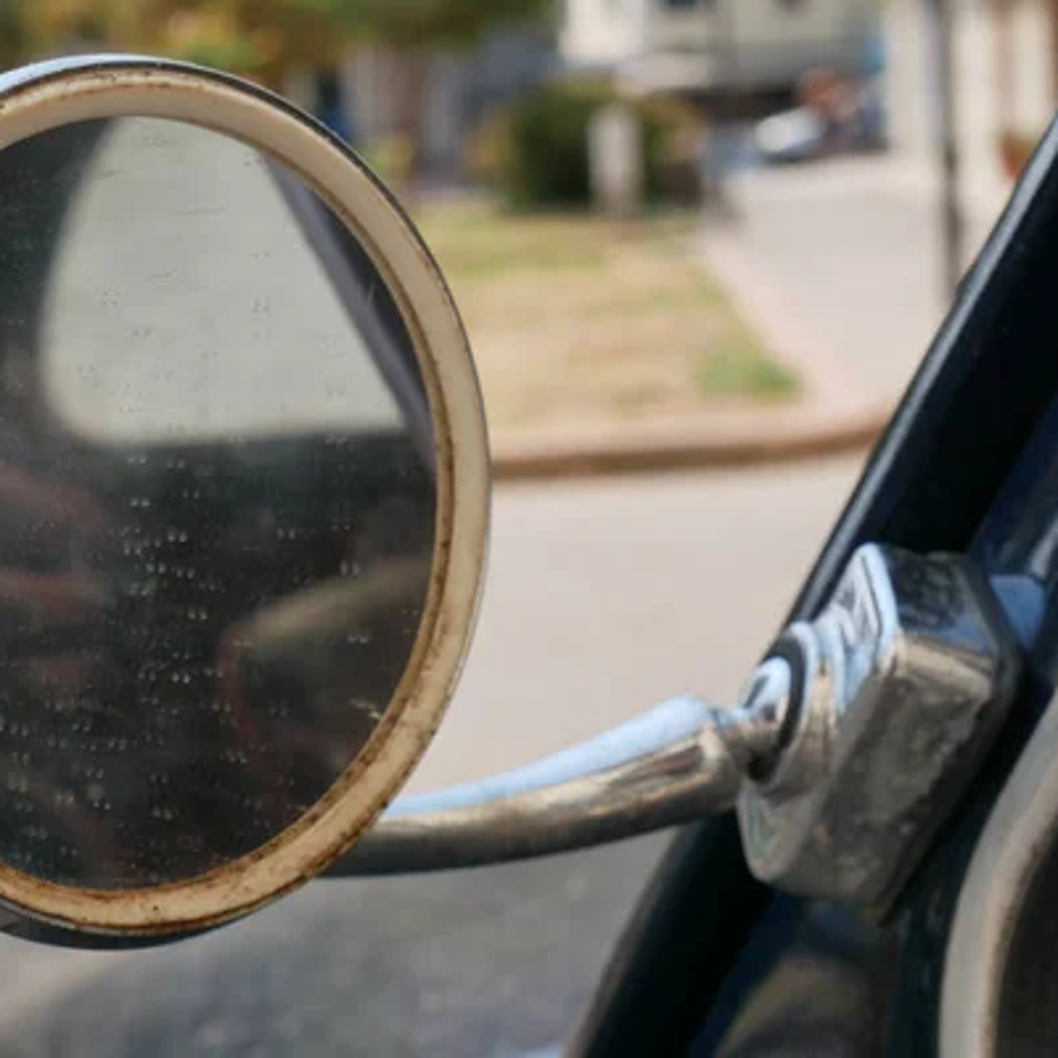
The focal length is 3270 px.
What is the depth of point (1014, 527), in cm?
48.3
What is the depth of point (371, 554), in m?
0.468
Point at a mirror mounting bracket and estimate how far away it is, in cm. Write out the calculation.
Location: (773, 752)
Edges: (334, 874), (1017, 667)
Size in the image = sqrt((1017 - 334)**2 + (874 - 667)**2) = 714 px
True size ~ 10.3 cm
Distance = focal length * true size / size in the image = 3270 * 10.3 / 714 = 47.2 cm
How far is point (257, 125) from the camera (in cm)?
43.6
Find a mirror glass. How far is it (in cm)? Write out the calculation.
Location: (125, 501)
Edges: (104, 887), (141, 120)
Size in the image = sqrt((141 - 104)**2 + (887 - 120)**2) = 768 px
True size ~ 10.6 cm
Distance = focal length * true size / size in the image = 3270 * 10.6 / 768 = 45.1 cm
